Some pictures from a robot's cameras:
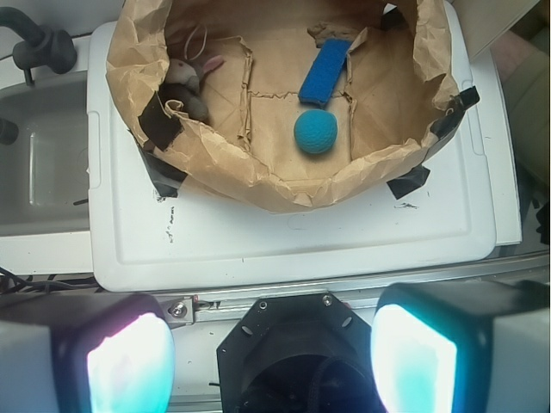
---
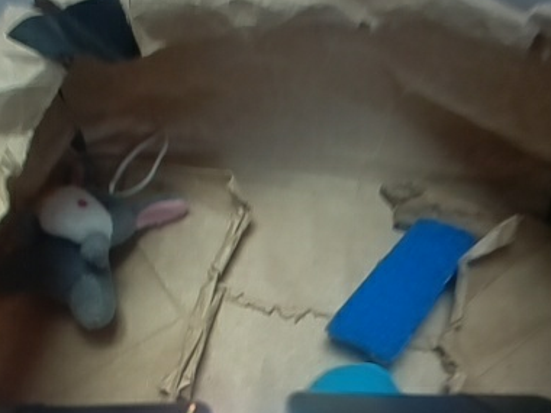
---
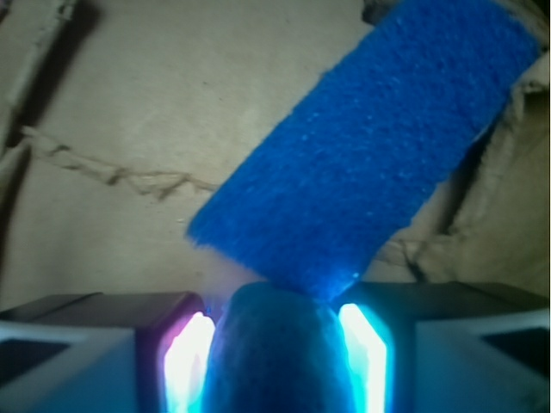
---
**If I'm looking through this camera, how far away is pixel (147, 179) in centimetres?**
6.7 cm

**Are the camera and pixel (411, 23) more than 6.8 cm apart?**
No

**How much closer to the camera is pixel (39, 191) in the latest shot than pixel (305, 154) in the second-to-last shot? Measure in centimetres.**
17.6 cm

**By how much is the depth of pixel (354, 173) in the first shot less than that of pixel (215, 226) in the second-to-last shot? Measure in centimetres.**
6.7 cm

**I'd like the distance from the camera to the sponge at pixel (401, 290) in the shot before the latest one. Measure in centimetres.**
19.8 cm

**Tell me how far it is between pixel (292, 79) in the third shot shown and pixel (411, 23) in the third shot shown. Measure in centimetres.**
2.7 cm

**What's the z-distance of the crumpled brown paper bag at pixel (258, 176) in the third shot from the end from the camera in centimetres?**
16.2 cm

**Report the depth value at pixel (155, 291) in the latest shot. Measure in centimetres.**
6.6 cm

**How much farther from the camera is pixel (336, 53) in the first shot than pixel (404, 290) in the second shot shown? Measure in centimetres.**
7.1 cm

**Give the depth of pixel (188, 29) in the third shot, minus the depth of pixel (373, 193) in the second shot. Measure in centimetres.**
-17.3 cm

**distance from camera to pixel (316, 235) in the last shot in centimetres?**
4.8 cm

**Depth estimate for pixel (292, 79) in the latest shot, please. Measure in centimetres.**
6.6 cm

